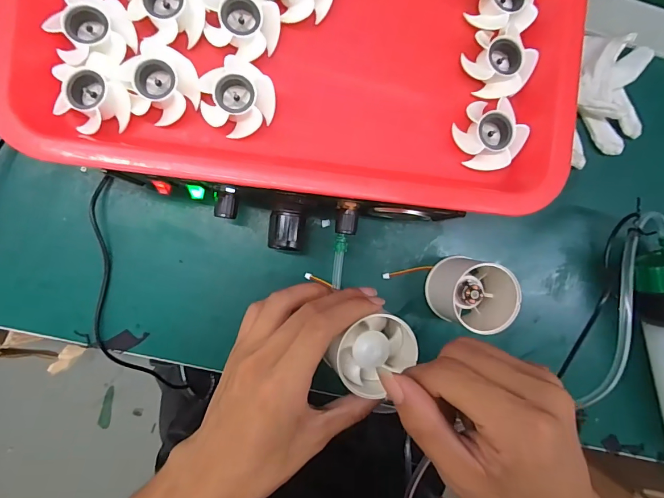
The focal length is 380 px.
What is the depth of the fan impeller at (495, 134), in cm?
24.5
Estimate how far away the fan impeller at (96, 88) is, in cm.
22.4
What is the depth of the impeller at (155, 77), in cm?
22.8
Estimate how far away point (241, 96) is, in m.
0.224
